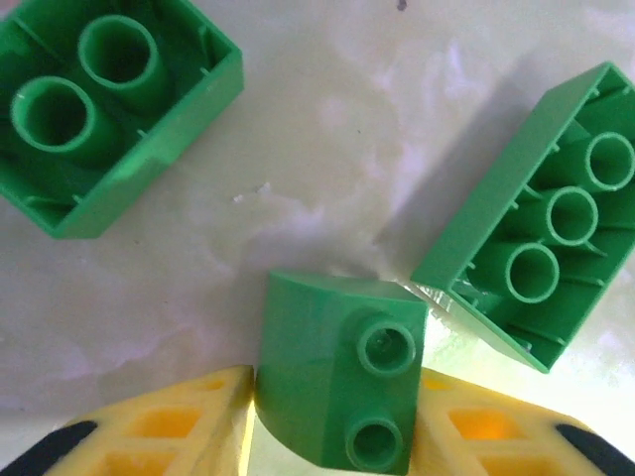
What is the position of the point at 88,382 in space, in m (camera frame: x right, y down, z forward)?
(-0.053, 0.034, 0.090)

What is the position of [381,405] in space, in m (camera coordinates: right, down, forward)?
(0.012, 0.030, 0.070)

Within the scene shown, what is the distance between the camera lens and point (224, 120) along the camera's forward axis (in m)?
0.094

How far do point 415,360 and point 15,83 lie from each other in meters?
0.091

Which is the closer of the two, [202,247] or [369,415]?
[369,415]

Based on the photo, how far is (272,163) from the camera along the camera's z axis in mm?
96

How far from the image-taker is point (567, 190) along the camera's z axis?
3.38 inches

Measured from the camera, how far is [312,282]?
8.2 cm

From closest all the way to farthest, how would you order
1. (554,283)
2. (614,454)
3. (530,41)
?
(614,454)
(554,283)
(530,41)

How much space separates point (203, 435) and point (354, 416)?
2.6 cm

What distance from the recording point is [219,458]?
0.066m

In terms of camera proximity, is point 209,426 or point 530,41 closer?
point 209,426

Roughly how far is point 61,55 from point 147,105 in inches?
0.77

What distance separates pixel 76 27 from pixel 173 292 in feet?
0.190

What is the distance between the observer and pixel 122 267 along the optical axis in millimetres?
91

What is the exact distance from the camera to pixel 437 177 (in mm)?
103

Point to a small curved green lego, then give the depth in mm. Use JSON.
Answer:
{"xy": [337, 377], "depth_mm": 69}

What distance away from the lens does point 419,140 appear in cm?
10.3
